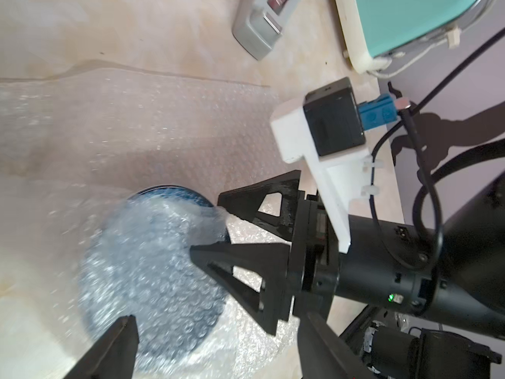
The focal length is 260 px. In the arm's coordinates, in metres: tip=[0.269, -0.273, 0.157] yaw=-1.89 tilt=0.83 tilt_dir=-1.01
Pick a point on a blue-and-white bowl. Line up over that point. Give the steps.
Blue-and-white bowl: at (154, 283)
Where the gripper would land: (137, 286)
Offset right in the image ≈ 0.012 m
Offset up in the image ≈ 0.000 m
Image right, in the arm's axes = (cos(yaw), sin(yaw)) = (cos(-1.89), sin(-1.89)) = (-0.314, -0.949)
Image up, in the arm's axes = (-sin(yaw), cos(yaw)) = (0.949, -0.314)
Move = offset right × image right + offset up × image up = 0.012 × (-0.314, -0.949) + 0.000 × (0.949, -0.314) = (-0.004, -0.011) m
New position = tip + move = (0.269, -0.273) + (-0.004, -0.011) = (0.265, -0.284) m
Length of the move = √((-0.004)² + (-0.011)²) = 0.012 m
Lined up before the move (within 0.02 m)? 0.012 < 0.02, so yes
